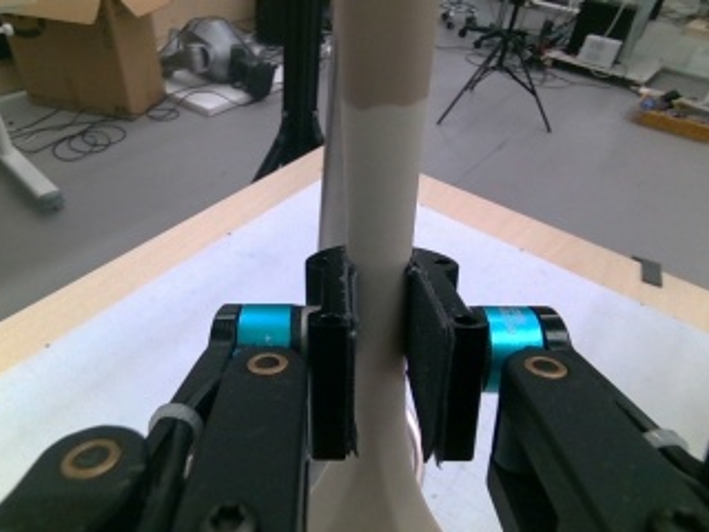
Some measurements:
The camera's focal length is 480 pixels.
How far do you reckon the spot at (32,65) is from the spot at (481,258), in metres?
Answer: About 2.23 m, straight-line.
Can you tell how far the spot at (515,49) is from the camera, in metres?
Answer: Estimated at 3.21 m.
Does the spot at (395,440) or the spot at (481,258) sit farther from the camera?
Answer: The spot at (481,258) sits farther back.
Farther one, the spot at (484,94) or the spot at (178,111)?
Answer: The spot at (484,94), it's more distant.
